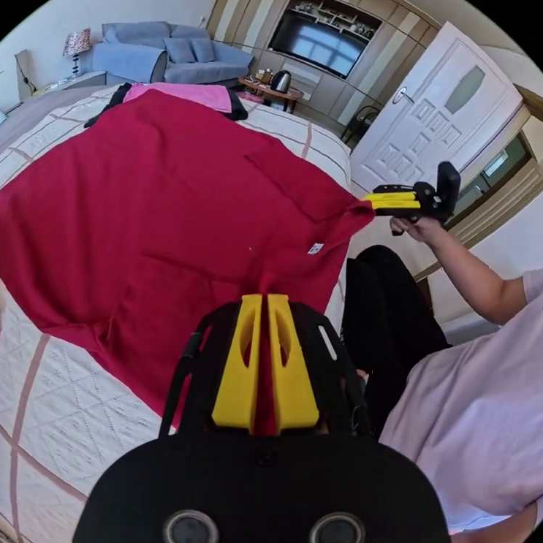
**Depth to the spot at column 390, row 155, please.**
The spot at column 390, row 155 is at a depth of 66.6 in.

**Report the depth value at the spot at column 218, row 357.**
The spot at column 218, row 357 appears at a camera distance of 3.1 in.

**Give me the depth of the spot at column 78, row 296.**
The z-distance from the camera to the spot at column 78, row 296 is 6.1 in.

